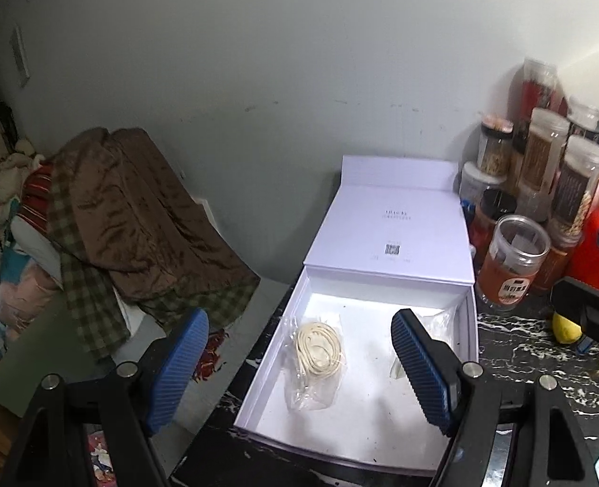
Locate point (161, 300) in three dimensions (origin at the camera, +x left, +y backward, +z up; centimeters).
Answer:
(35.9, -68.8, -15.1)

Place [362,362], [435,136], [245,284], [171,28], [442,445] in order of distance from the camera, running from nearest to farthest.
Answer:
[442,445]
[362,362]
[435,136]
[171,28]
[245,284]

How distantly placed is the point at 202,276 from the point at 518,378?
76.9 centimetres

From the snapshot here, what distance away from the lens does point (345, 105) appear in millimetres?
492

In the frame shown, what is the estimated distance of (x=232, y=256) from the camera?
0.850 meters

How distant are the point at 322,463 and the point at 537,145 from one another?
0.461m

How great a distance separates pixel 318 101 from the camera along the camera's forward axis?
1.668 feet

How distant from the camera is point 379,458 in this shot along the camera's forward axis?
0.765 feet

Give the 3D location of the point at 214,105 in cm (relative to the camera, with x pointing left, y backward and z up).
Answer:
(20.0, -60.7, 32.3)

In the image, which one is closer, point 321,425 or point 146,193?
point 321,425

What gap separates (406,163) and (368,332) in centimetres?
31.7

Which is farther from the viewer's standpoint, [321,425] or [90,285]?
[90,285]

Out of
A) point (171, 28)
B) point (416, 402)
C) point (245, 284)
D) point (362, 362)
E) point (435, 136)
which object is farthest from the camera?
point (245, 284)

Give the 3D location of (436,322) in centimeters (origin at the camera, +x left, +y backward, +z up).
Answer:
(-17.9, -34.1, -10.5)

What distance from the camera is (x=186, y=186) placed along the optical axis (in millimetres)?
844

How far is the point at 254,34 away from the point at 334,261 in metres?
0.455

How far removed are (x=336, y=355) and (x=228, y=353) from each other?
44.7 centimetres

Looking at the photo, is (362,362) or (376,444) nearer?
(376,444)

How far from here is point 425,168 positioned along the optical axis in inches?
19.10

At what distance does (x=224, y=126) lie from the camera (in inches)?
25.07

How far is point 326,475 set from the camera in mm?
230

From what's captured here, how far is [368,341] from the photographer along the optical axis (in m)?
0.344

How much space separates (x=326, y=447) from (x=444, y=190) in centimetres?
45.0
